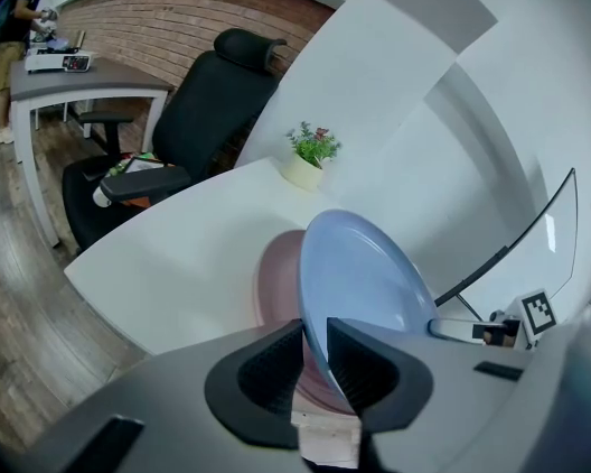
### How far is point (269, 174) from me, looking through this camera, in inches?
Roughly 17.6 in.

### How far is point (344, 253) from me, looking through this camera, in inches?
Roughly 7.0 in.

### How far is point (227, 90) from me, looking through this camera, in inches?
Roughly 19.7 in.

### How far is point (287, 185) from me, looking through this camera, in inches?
Roughly 18.1 in.

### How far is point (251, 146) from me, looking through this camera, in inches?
Roughly 23.3 in.

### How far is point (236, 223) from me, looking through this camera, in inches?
Roughly 9.9 in.

